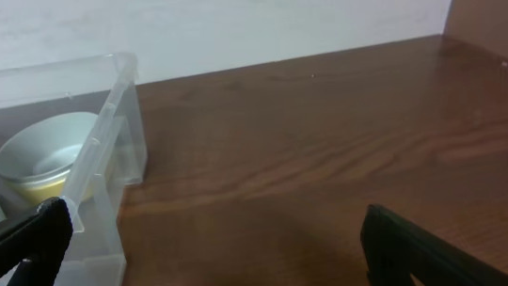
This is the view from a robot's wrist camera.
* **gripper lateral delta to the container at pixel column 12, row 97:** left: 0.25 m
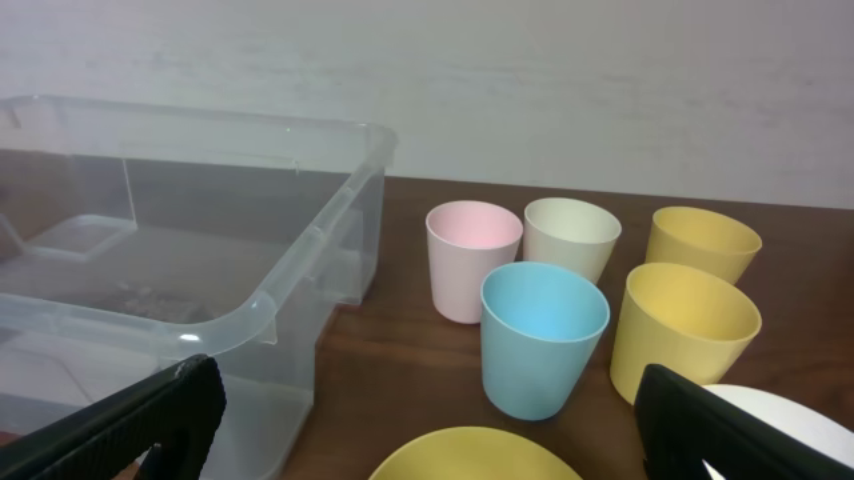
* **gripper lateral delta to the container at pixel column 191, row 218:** left: 0.24 m
